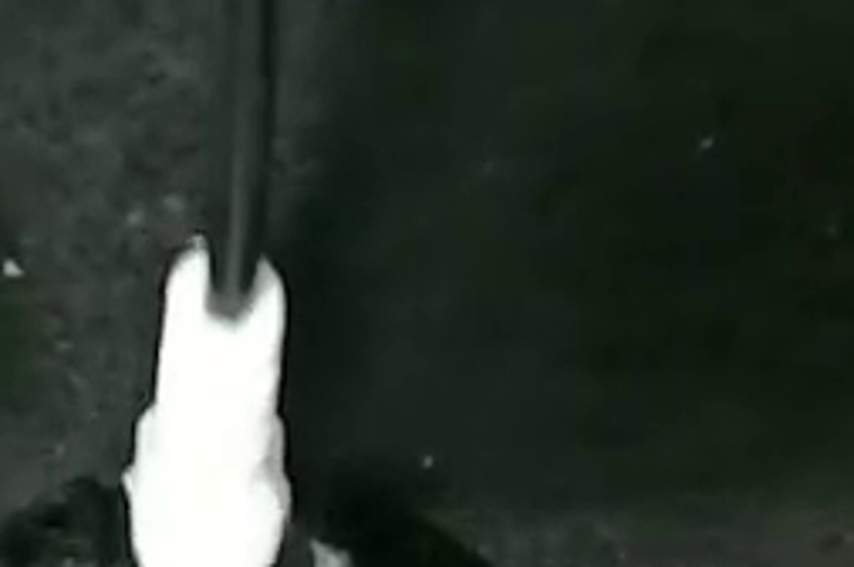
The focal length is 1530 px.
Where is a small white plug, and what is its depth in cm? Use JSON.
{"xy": [204, 501], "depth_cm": 11.7}
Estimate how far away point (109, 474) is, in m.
0.126
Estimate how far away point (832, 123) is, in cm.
10.0
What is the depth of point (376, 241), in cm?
11.0
